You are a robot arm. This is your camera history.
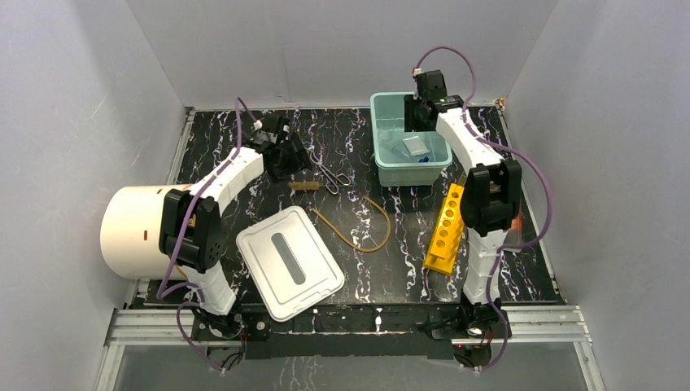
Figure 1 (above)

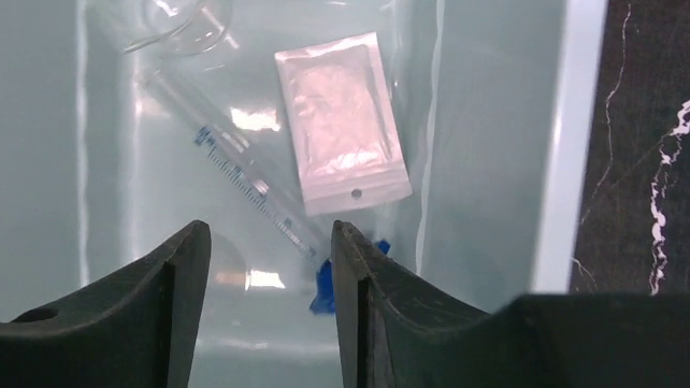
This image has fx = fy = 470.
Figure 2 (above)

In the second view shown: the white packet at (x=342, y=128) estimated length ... 0.098m.
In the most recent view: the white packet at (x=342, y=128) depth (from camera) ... 0.275m.
